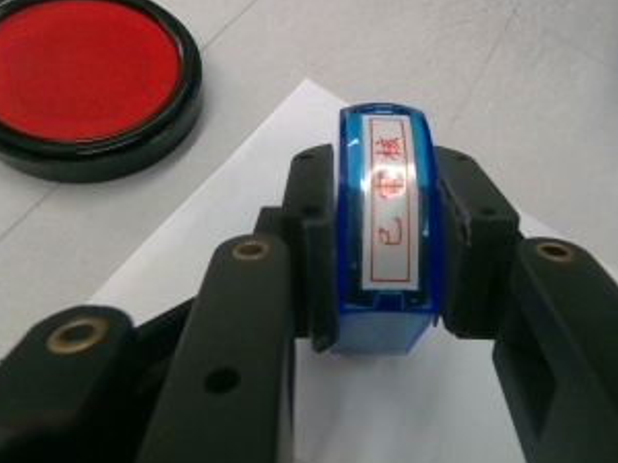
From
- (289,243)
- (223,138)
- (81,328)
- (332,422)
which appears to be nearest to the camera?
(81,328)

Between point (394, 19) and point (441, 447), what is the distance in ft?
0.530

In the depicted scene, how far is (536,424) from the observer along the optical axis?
6.7 centimetres

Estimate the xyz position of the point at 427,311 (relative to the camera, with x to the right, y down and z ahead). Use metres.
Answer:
(0.025, 0.017, 0.093)

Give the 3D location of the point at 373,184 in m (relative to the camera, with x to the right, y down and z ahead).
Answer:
(0.014, -0.010, 0.091)

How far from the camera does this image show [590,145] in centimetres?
17.0

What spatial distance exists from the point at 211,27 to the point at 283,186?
0.233ft

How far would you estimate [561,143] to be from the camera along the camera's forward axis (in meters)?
0.169

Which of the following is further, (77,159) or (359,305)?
(77,159)

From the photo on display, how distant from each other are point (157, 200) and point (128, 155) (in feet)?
0.050

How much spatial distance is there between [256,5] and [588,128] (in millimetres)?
143

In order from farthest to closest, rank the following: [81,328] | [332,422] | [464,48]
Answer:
[464,48]
[332,422]
[81,328]

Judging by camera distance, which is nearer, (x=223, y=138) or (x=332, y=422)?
(x=332, y=422)

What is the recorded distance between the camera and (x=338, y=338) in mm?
107

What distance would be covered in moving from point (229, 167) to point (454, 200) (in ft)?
0.263

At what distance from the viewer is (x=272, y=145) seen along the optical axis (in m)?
0.151

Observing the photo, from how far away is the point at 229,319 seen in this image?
0.063 meters

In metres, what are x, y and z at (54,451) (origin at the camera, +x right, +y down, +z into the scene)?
(-0.026, 0.022, 0.048)

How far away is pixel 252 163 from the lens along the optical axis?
0.147 m

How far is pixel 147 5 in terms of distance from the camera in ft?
0.496

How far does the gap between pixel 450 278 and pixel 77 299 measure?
0.096 metres

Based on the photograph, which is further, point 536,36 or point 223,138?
point 536,36

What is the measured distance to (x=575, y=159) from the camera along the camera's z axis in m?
0.166
